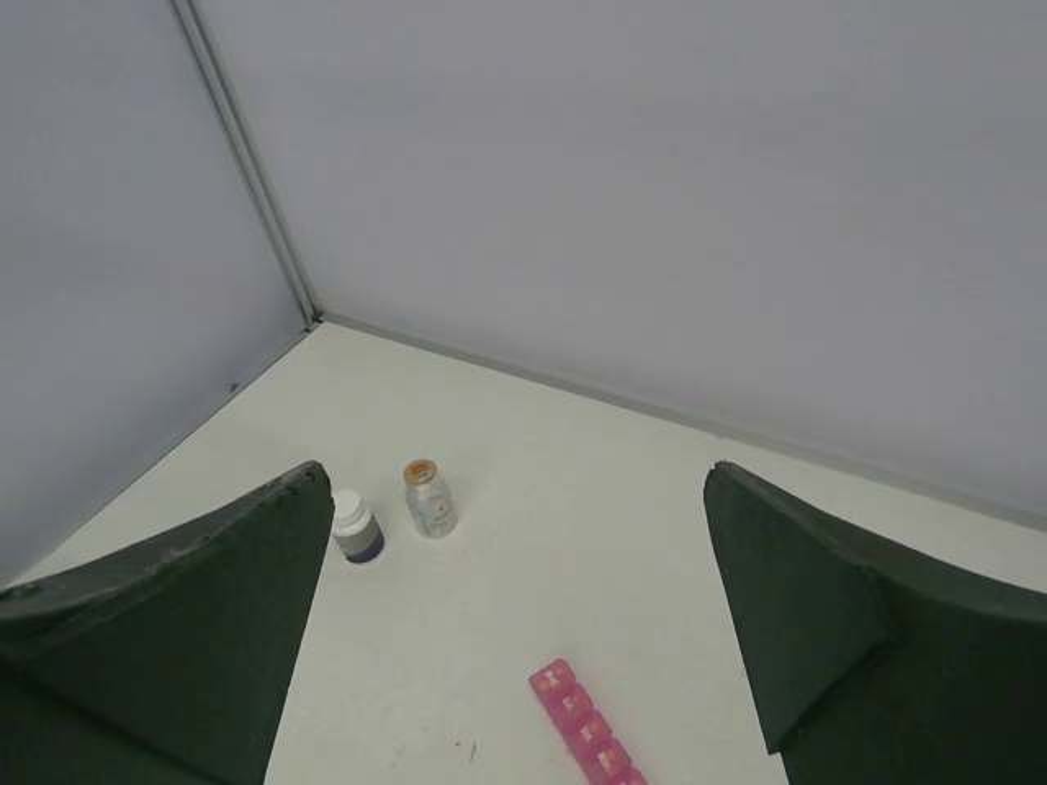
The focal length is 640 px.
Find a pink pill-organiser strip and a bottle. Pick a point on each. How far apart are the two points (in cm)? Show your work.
Pink pill-organiser strip: at (586, 735), depth ≈ 55.7 cm
Bottle: at (431, 502), depth ≈ 71.7 cm
Gap across the image ≈ 24.0 cm
Depth gap = 71.7 − 55.7 = 16.0 cm
Distance = √(gap across the image² + depth gap²) = √(24.0² + 16.0²) = 28.8 cm
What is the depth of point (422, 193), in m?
0.850
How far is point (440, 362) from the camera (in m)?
0.994
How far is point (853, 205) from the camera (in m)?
0.591
